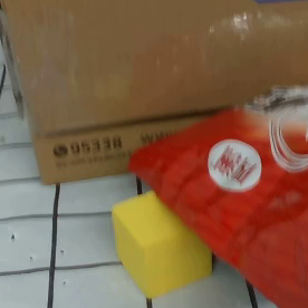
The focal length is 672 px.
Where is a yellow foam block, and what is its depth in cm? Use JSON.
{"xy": [160, 245], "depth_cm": 30.8}
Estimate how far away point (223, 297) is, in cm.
32.8
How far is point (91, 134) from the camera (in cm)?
38.6
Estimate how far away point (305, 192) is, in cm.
24.2
